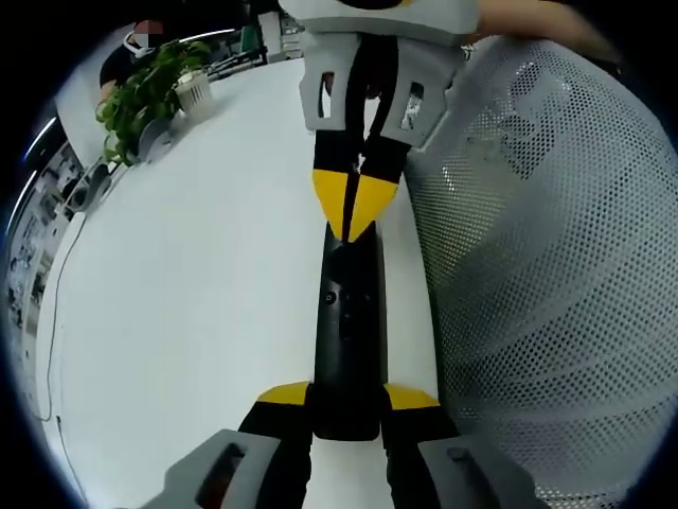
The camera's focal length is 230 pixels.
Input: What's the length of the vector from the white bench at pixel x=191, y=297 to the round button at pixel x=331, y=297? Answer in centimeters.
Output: Roughly 12.5 centimeters.
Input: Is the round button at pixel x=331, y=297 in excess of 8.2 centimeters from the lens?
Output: yes
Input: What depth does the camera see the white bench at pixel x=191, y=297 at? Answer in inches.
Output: Somewhere near 6.0 inches.
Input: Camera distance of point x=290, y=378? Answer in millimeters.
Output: Point x=290, y=378 sits about 127 millimeters away.
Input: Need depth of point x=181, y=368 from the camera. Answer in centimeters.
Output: The camera is 12.5 centimeters from point x=181, y=368.
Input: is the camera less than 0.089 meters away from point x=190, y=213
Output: no
